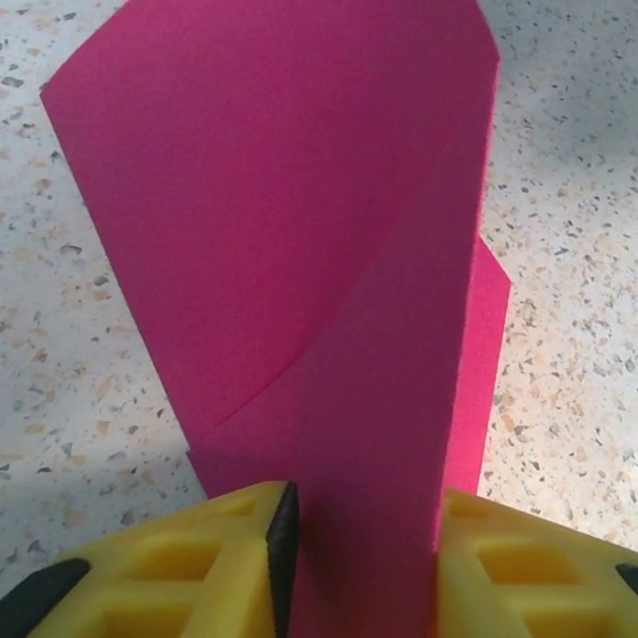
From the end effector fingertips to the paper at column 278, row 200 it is 64 mm.
